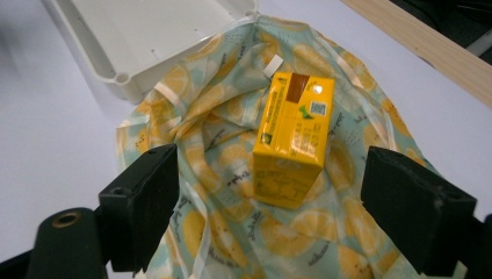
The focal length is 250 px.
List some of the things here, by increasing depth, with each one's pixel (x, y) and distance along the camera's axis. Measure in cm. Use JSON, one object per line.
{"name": "yellow juice box", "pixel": [289, 148], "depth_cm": 14.2}
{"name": "lemon print cloth", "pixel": [209, 105], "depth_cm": 22.9}
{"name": "white plastic tray", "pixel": [128, 45], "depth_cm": 32.7}

